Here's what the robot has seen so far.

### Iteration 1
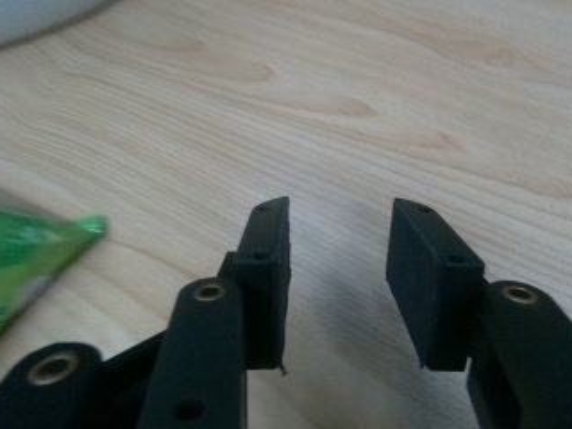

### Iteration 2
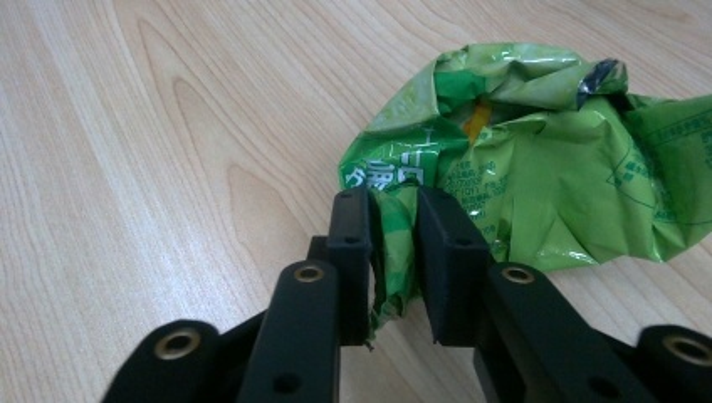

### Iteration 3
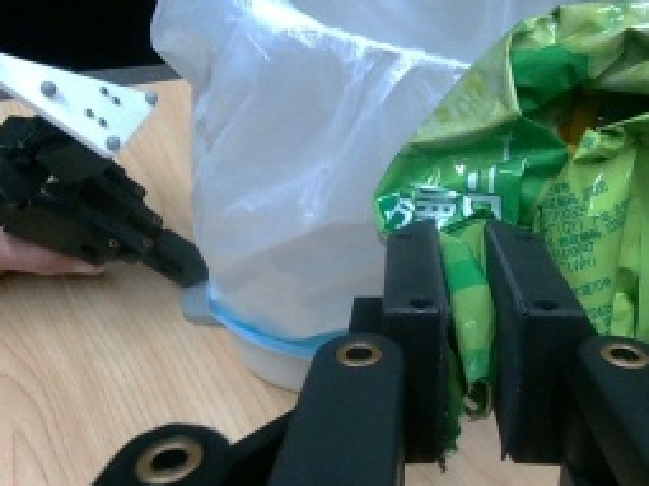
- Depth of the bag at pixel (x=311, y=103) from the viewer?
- Around 18.8 centimetres
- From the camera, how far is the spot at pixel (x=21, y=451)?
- Around 31.4 centimetres
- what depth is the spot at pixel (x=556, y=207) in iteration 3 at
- Around 10.8 centimetres
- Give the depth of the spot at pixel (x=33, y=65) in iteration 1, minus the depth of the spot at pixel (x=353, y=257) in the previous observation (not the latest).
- 11.9 centimetres
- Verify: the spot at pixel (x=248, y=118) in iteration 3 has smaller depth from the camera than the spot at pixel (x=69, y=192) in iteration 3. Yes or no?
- Yes
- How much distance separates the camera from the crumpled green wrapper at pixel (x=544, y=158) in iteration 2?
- Around 10.1 centimetres
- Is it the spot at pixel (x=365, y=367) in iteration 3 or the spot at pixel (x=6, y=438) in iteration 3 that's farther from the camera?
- The spot at pixel (x=6, y=438) in iteration 3
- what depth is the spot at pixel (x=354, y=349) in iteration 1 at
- Around 11.6 centimetres
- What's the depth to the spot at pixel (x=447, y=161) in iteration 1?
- Around 14.7 centimetres
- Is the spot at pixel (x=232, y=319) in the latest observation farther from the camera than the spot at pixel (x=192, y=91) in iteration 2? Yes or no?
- Yes
